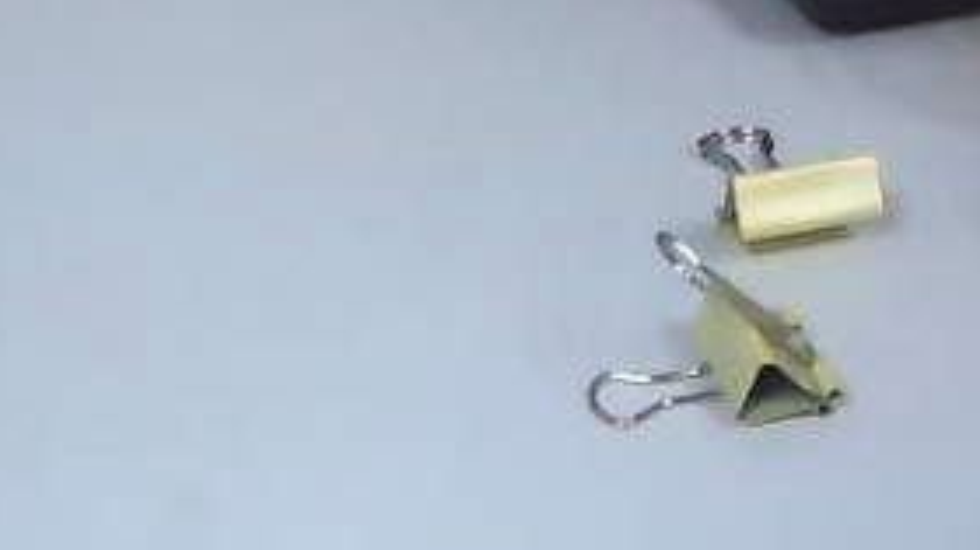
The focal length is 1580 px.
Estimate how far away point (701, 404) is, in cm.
25.8
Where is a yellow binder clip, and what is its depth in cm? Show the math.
Location: (778, 204)
Opposite edges: (725, 190), (877, 167)
Size in pixels = sqrt((877 - 725)^2 + (190 - 167)^2) = 154 px
Actual size: about 2.7 cm
Distance = focal length * actual size / size in pixels = 1580 * 2.7 / 154 = 27.7 cm
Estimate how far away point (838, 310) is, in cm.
27.3
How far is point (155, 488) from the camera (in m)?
0.26
